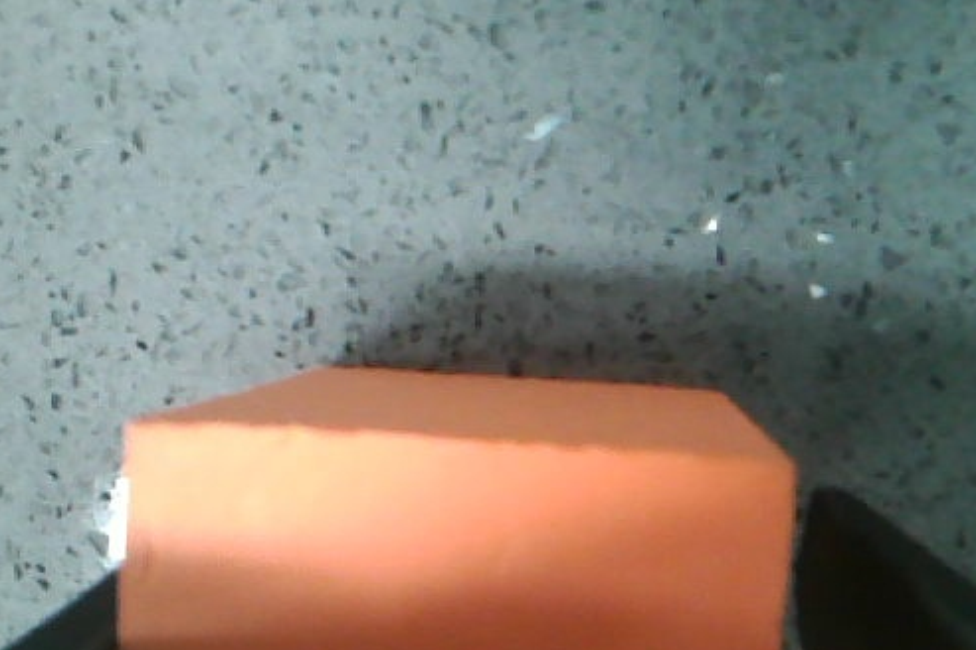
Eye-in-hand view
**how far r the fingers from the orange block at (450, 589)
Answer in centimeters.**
Approx. 3.3 cm.

